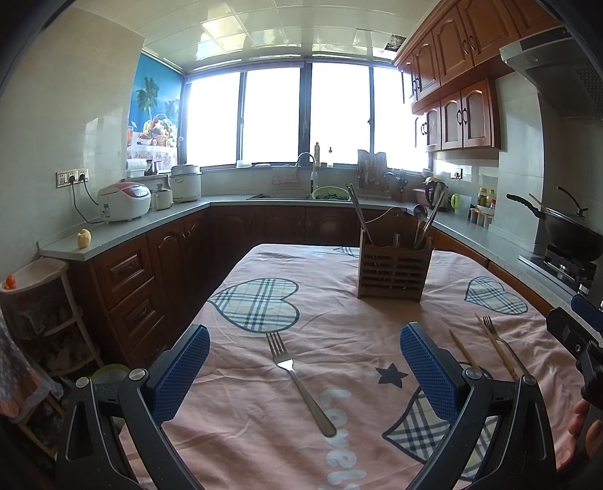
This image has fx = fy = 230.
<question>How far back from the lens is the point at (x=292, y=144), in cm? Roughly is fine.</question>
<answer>237 centimeters</answer>
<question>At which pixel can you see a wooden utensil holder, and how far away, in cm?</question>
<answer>(x=392, y=274), 49 centimeters</answer>
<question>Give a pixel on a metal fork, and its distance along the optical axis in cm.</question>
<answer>(x=299, y=381), 29 centimeters</answer>
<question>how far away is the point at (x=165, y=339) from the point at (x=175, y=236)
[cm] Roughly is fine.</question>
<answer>64 centimeters</answer>
